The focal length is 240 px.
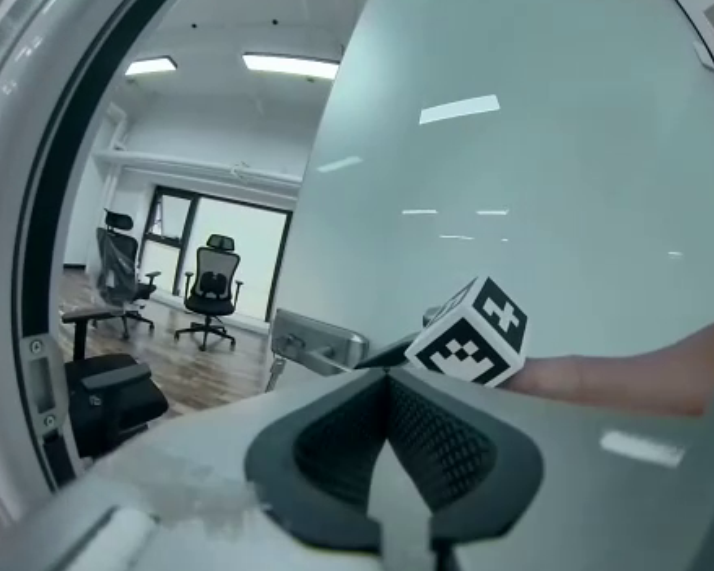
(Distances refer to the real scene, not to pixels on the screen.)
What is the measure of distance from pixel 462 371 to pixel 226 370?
2.212 metres

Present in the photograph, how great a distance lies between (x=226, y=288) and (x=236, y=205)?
4.225 feet

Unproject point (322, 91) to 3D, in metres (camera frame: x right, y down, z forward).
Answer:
(-0.457, -2.313, 2.400)

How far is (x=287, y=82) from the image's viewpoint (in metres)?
2.248

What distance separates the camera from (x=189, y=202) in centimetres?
307.3

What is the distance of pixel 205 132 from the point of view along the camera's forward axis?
263.3cm

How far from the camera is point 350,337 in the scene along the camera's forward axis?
34.5 centimetres

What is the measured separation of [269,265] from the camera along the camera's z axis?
3.223 meters

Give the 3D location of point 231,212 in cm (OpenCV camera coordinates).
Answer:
(-175.4, -96.4, 312.8)

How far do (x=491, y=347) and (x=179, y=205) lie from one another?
13.550ft

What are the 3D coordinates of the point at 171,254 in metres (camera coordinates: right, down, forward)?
(-2.665, -0.352, 3.095)

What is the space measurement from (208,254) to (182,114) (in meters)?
2.205

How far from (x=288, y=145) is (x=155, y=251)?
2.488 metres

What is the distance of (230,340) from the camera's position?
2.467 metres

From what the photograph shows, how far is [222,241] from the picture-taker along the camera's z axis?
2524mm

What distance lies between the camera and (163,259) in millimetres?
3090

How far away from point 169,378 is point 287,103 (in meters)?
3.298

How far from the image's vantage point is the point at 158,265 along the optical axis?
10.138 feet
